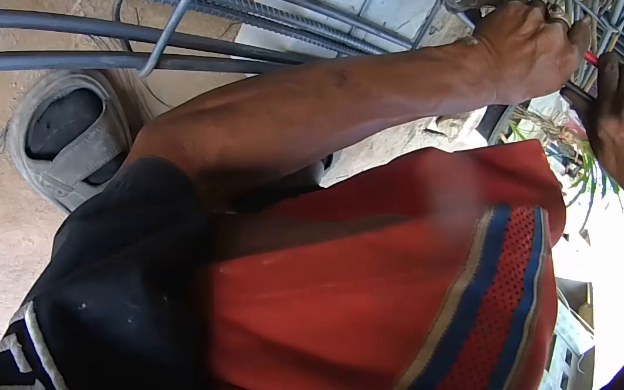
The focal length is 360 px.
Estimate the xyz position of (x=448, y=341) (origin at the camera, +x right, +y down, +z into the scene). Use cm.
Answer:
(4.1, 4.4, 9.7)

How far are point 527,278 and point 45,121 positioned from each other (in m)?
0.334

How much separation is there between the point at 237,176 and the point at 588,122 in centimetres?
26.4

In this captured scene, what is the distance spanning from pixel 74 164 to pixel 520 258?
31.2cm

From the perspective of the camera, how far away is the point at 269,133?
0.189 metres

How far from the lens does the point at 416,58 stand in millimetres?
221

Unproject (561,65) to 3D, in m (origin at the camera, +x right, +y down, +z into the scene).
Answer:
(0.183, -0.088, 0.204)

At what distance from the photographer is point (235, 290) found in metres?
0.134

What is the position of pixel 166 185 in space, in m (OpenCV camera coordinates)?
(-0.067, -0.004, 0.158)

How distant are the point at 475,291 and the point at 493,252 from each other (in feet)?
0.045

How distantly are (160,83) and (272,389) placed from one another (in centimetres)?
32.0

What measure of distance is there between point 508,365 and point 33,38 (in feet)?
1.138

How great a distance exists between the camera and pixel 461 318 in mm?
99

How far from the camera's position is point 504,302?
0.101 m

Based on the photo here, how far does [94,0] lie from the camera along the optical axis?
8.65 inches

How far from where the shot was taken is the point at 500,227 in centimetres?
10.8

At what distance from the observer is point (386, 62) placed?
217 mm

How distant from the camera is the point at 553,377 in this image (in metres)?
3.018

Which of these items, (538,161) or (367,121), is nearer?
(367,121)
